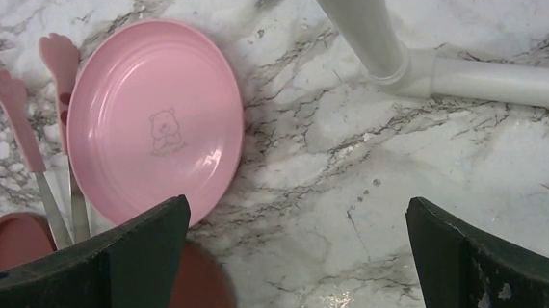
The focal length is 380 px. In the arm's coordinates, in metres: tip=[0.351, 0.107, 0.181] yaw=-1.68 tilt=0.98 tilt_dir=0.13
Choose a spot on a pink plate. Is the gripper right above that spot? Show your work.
Pink plate: at (155, 132)
Going straight down, the gripper lands at: (373, 194)
Offset right in the image ≈ -0.211 m
Offset up in the image ≈ 0.060 m
Image right, in the arm's axes = (cos(yaw), sin(yaw)) = (cos(-1.68), sin(-1.68)) = (-0.109, -0.994)
Image up, in the arm's axes = (-sin(yaw), cos(yaw)) = (0.994, -0.109)
Move = offset right × image right + offset up × image up = -0.211 × (-0.109, -0.994) + 0.060 × (0.994, -0.109) = (0.083, 0.203) m
Target = tip + move = (0.351, 0.107) + (0.083, 0.203) = (0.434, 0.310) m
Distance to move = √(0.083² + 0.203²) = 0.219 m
Lined up (within 0.02 m)? 0.219 ≥ 0.02, so no
